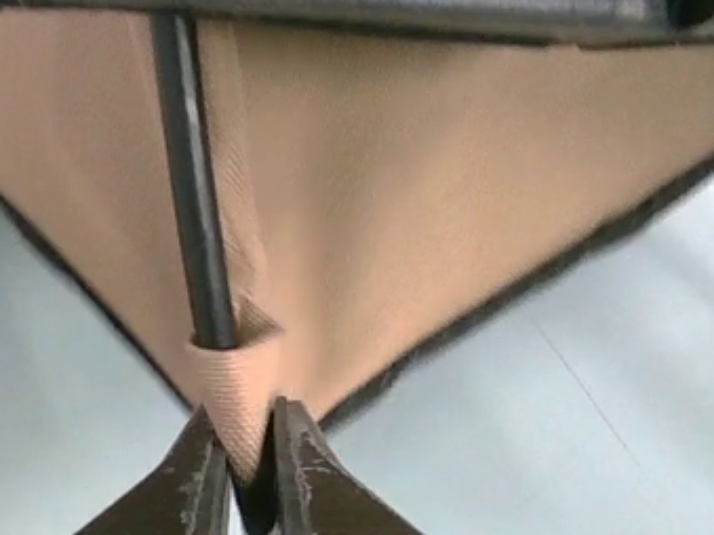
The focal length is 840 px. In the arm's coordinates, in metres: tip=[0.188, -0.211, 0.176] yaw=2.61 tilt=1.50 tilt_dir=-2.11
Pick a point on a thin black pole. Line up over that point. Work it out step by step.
Thin black pole: pixel (192, 173)
Spot straight below the gripper: (252, 419)
Gap right in the image ~ -0.016 m
Gap up in the image ~ 0.008 m
Image right, in the arm's axes = (cos(yaw), sin(yaw)) = (cos(2.61), sin(2.61)) = (-0.862, 0.507)
Image up, in the arm's axes = (-sin(yaw), cos(yaw)) = (-0.507, -0.862)
Move = gap right * image right + gap up * image up = -0.016 * (-0.862, 0.507) + 0.008 * (-0.507, -0.862) = (0.010, -0.015) m
Goal = tip + move = (0.188, -0.211) + (0.010, -0.015) = (0.198, -0.226) m
Distance to move = sqrt(0.010**2 + (-0.015)**2) = 0.018 m
Already lined up (within 0.02 m)? 0.018 < 0.02, so yes
